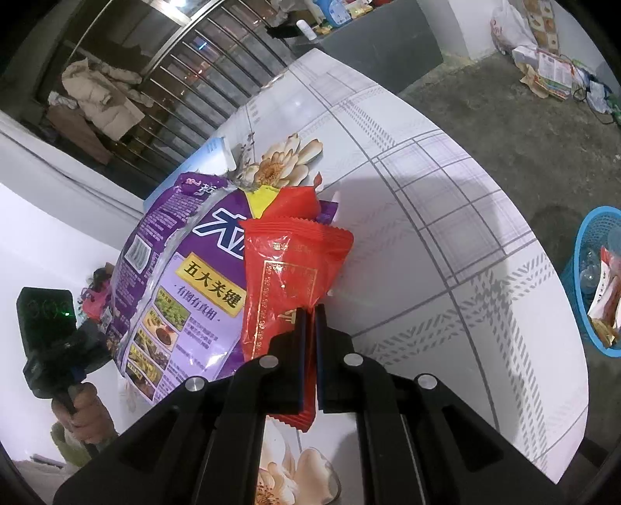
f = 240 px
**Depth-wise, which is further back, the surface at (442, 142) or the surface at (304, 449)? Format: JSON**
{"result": "surface at (442, 142)"}

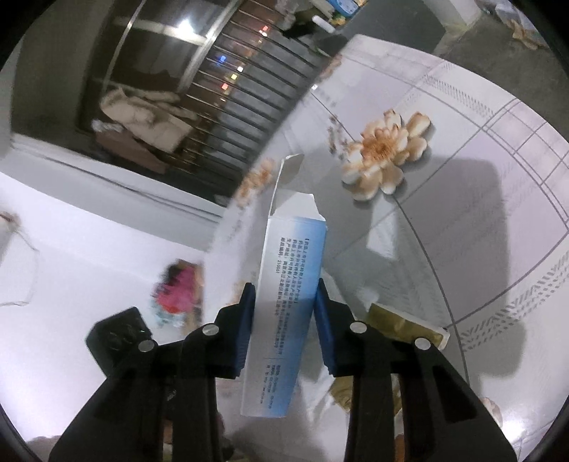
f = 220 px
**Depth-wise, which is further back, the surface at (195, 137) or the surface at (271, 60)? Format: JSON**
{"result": "surface at (195, 137)"}

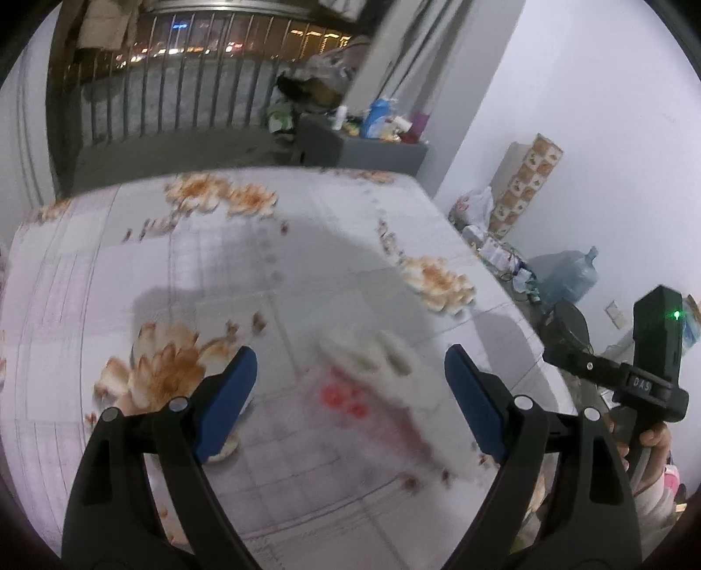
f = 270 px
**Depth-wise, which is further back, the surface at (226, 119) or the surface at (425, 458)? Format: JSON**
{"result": "surface at (226, 119)"}

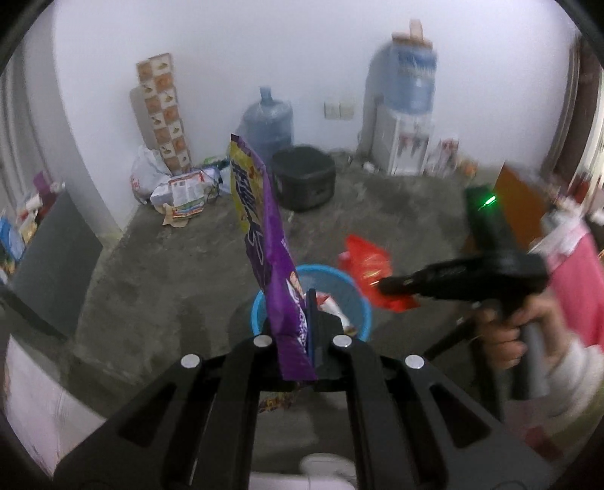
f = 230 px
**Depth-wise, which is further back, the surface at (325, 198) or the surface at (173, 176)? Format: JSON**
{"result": "surface at (173, 176)"}

